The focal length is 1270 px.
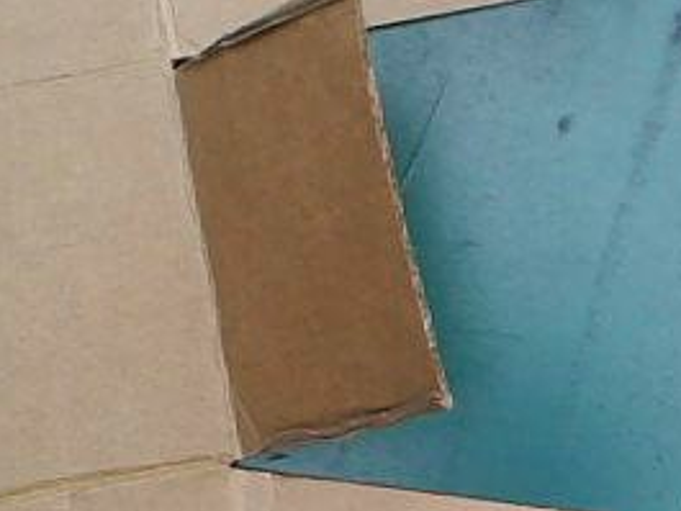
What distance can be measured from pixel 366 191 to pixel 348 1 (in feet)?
0.121

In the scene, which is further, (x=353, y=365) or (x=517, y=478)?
(x=517, y=478)

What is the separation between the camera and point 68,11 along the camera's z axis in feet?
1.085

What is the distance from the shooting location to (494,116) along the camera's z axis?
31.3 cm

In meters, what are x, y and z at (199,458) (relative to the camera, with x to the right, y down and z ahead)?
(-0.034, 0.050, 0.318)

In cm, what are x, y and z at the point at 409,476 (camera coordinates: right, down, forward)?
(1.7, 5.4, 31.0)

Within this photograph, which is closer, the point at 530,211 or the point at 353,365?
the point at 353,365

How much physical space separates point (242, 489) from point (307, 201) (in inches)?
3.26

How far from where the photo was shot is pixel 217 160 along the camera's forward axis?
30.9 cm

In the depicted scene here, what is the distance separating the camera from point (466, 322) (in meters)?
0.311

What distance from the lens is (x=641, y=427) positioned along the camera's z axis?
30.3 centimetres

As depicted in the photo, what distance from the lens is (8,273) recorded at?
1.076ft

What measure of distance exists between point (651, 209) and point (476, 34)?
2.41 inches

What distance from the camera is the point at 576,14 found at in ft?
1.024

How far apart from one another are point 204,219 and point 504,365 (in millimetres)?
82

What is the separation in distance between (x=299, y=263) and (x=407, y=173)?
50 mm

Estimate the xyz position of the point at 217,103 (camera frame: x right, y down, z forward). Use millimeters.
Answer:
(-28, -35, 304)

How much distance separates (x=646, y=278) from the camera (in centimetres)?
30.5

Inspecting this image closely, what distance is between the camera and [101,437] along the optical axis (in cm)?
32.1

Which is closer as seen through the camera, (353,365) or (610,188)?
(353,365)

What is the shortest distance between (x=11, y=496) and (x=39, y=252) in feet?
0.198
